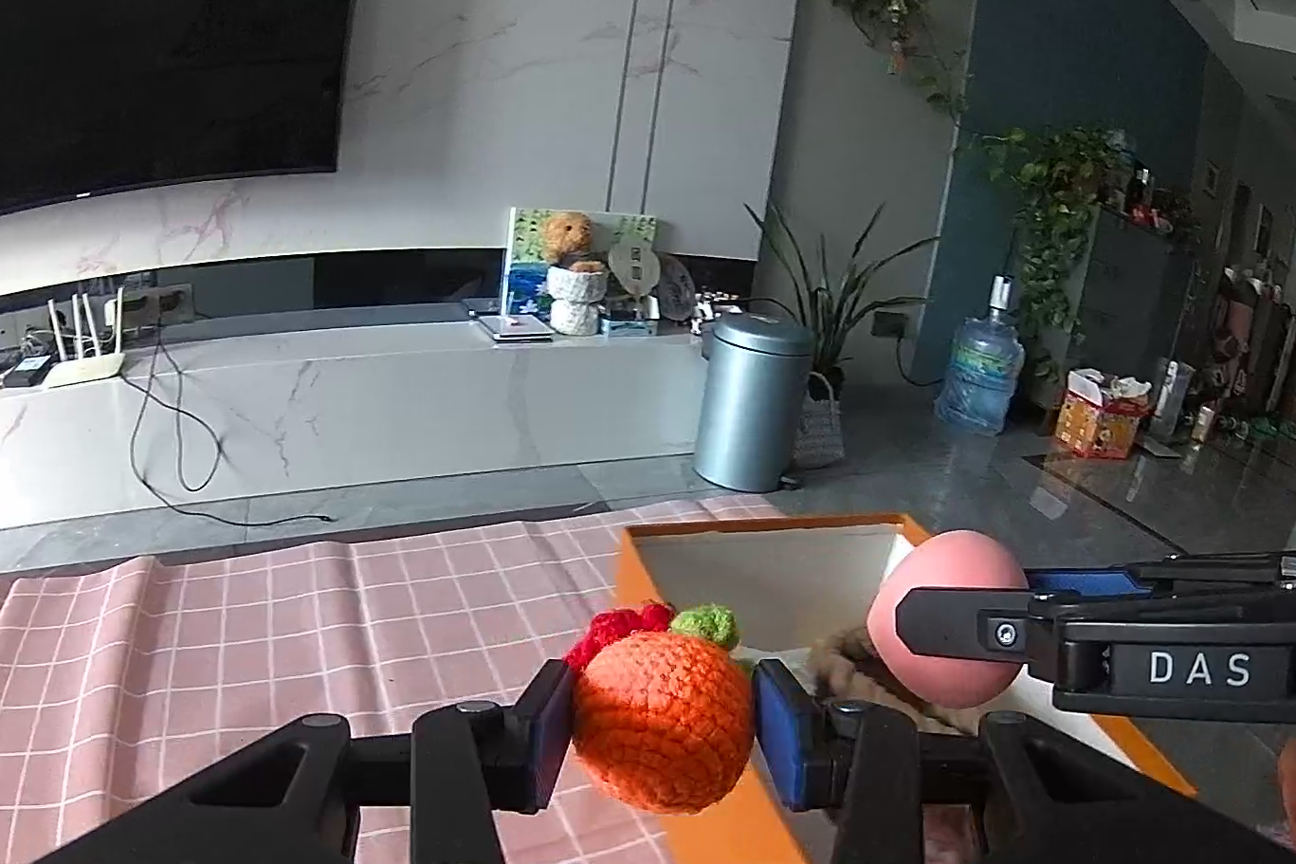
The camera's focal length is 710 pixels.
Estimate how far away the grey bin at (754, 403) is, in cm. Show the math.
Real size: about 23.6 cm
Edge pixels: (702, 399), (801, 406)
Size in pixels = sqrt((801 - 702)^2 + (406 - 399)^2) = 99 px
Depth = focal length * real size / size in pixels = 710 * 23.6 / 99 = 169.3 cm
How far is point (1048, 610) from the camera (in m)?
0.133
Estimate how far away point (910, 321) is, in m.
2.370
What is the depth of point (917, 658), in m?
0.175
